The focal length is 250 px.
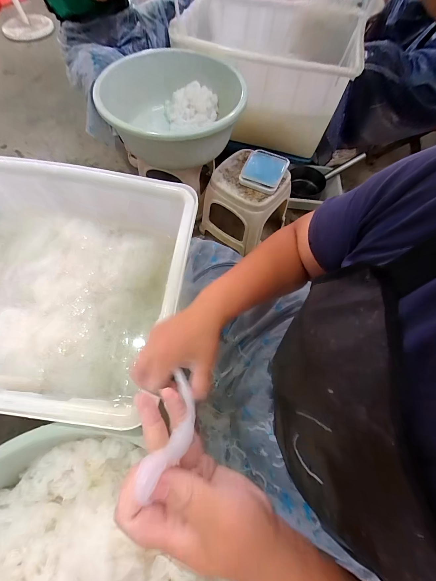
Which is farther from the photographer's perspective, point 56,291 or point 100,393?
point 56,291

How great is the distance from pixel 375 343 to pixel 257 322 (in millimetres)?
308

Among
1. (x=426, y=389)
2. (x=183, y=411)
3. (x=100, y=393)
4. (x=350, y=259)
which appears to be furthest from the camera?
(x=100, y=393)

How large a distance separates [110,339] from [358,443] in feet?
1.71

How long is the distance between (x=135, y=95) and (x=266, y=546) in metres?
1.15

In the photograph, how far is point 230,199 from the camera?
84.3 centimetres

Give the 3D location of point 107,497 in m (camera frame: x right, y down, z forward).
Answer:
(-0.164, 0.307, 0.372)

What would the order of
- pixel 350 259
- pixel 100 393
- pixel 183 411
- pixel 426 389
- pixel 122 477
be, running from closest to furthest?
1. pixel 426 389
2. pixel 183 411
3. pixel 350 259
4. pixel 122 477
5. pixel 100 393

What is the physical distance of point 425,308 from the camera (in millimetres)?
180

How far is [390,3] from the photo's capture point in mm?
1150

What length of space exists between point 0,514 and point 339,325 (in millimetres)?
558

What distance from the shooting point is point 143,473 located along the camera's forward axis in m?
0.17

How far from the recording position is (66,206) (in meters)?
0.68

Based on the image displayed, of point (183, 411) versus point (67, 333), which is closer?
point (183, 411)

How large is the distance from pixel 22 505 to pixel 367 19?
6.431ft

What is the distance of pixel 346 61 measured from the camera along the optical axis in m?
1.21

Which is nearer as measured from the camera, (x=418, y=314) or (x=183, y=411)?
(x=418, y=314)

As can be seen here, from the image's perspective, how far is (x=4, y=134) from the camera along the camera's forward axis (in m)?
1.35

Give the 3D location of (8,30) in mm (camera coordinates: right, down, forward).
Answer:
(-1292, -1604, 1552)

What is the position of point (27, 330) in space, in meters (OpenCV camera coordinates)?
(-0.430, 0.091, 0.568)

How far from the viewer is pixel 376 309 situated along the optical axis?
0.679 ft

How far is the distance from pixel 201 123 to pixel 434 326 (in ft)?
3.43

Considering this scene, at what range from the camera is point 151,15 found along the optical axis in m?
1.03
